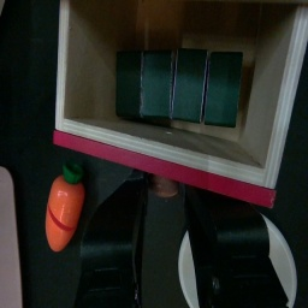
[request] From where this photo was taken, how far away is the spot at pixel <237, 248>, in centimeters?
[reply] 7.1 centimeters
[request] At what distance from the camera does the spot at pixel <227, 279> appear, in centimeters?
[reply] 6.9 centimeters
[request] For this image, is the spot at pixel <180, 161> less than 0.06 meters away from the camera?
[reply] no
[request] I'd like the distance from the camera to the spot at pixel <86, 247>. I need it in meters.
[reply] 0.071 meters
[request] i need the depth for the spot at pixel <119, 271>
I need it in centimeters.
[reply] 7.0 centimeters
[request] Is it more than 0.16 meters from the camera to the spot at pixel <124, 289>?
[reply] no
